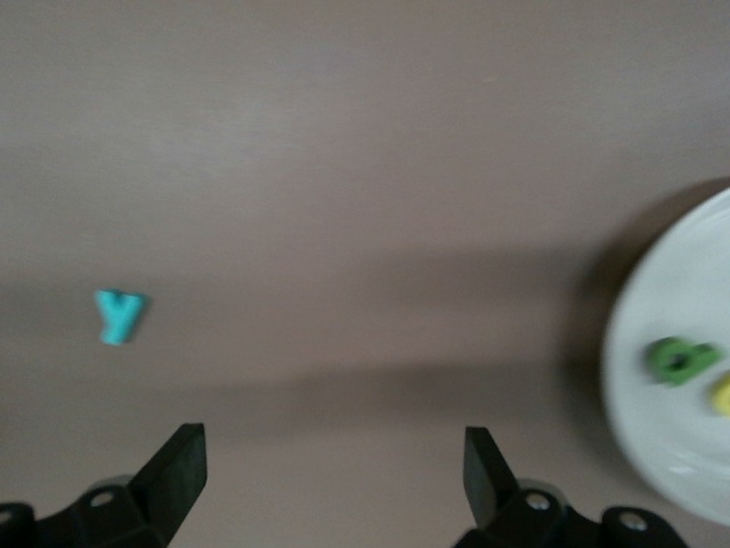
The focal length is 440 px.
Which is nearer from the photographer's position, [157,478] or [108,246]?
[157,478]

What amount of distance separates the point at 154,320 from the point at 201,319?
0.096 ft

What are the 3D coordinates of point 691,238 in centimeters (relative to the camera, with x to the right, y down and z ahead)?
(16.9, -2.0, 22.9)

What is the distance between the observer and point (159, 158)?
0.249m

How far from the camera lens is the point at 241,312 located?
262 mm

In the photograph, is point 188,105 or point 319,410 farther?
point 319,410

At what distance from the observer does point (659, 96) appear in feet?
0.745

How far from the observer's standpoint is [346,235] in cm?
25.0

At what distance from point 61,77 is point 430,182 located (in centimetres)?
21.4

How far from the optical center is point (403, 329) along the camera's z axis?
25.8 centimetres

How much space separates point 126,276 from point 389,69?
19.3 cm

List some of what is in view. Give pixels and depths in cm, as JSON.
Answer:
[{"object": "beige plate", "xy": [667, 446], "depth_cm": 24.9}]

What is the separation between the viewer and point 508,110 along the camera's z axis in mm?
233

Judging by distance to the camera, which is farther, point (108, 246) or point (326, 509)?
point (326, 509)

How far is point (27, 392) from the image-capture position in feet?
0.918

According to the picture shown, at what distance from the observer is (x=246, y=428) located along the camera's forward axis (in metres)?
0.275

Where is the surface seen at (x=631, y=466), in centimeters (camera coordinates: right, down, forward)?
(15.9, 11.5, 26.5)

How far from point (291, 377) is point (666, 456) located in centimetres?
22.1
